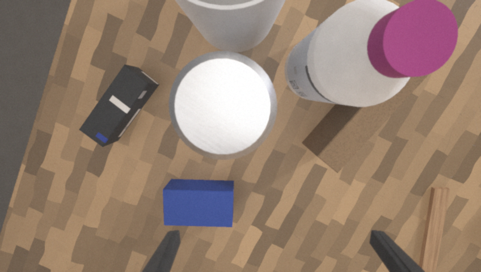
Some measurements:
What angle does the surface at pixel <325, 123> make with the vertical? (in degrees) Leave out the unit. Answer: 0
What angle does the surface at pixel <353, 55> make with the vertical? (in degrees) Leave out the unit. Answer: 31
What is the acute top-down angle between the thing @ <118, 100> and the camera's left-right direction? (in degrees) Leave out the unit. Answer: 51
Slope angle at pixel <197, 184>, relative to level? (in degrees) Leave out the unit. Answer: 90
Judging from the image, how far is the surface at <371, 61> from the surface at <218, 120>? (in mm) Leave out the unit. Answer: 76
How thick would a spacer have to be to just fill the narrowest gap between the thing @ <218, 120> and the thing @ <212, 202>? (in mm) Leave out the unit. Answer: 60
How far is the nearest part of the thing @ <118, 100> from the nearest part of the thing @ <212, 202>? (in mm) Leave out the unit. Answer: 68
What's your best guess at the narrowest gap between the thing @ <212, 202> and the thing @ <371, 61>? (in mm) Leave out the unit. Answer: 111
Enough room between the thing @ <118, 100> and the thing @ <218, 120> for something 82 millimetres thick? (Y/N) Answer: N
